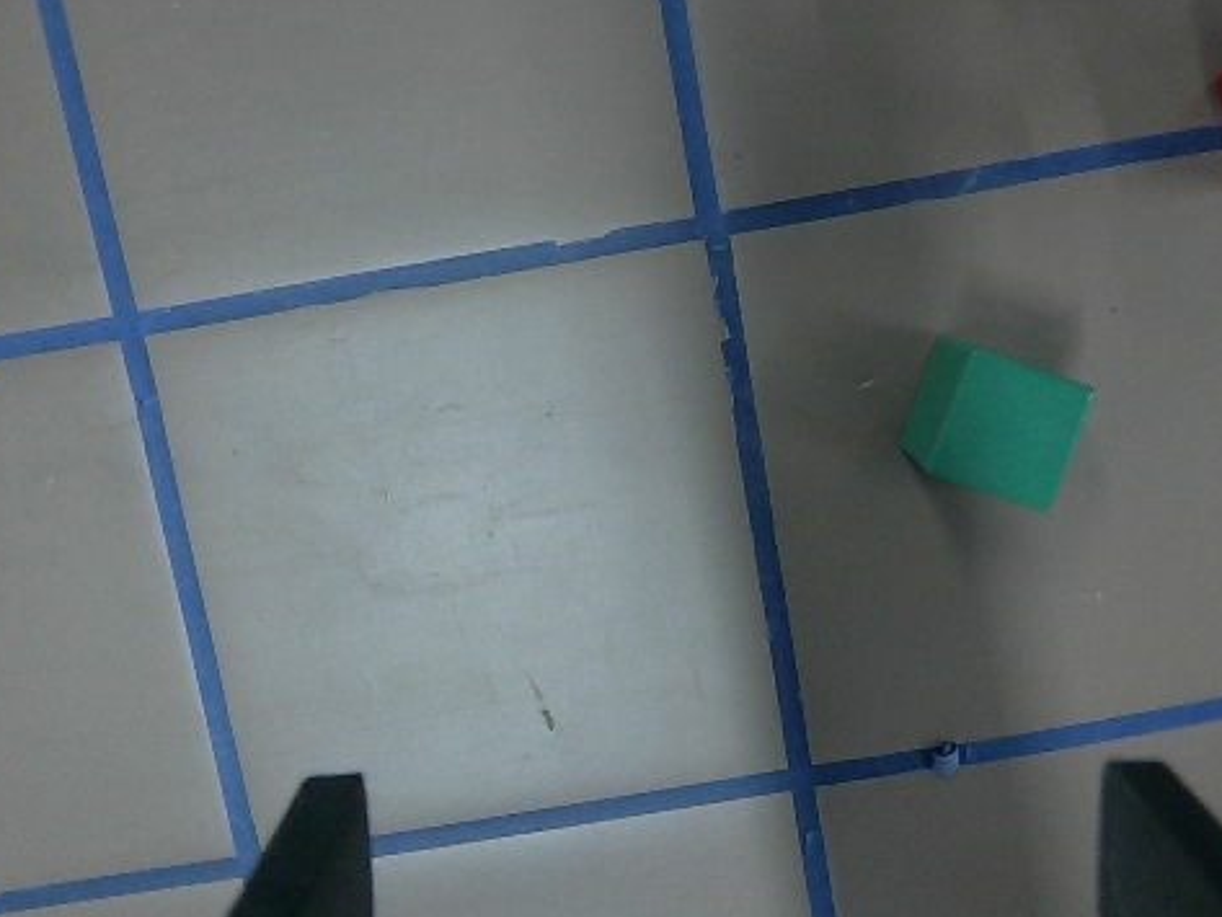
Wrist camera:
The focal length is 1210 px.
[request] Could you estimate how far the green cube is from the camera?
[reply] Roughly 44.6 cm from the viewpoint.
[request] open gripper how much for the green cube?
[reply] Best guess: 6.1 cm.
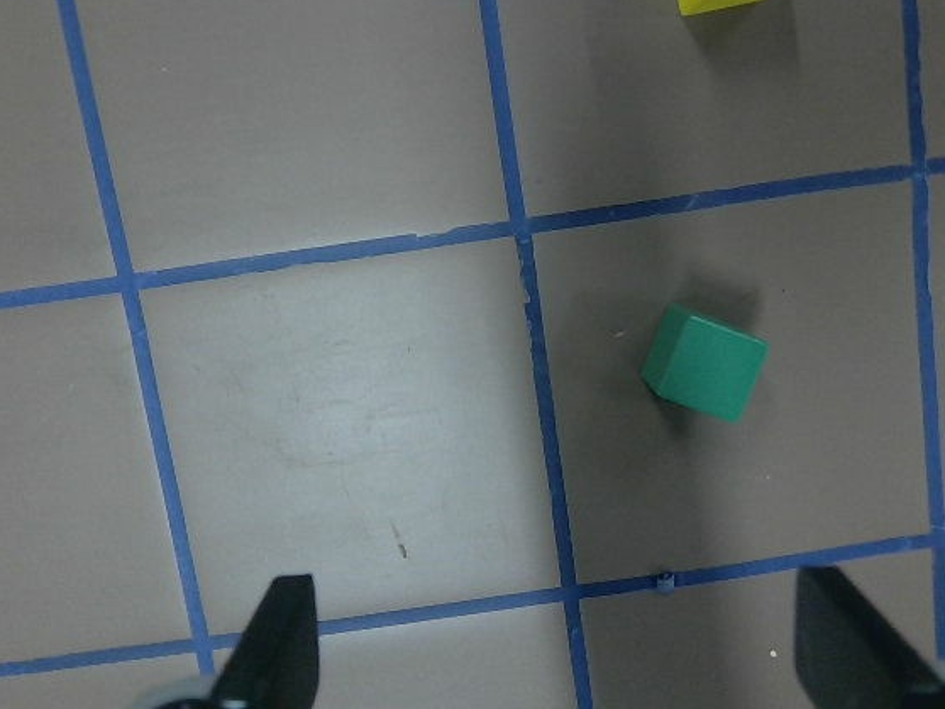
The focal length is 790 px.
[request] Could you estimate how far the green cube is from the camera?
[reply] Roughly 44.2 cm from the viewpoint.
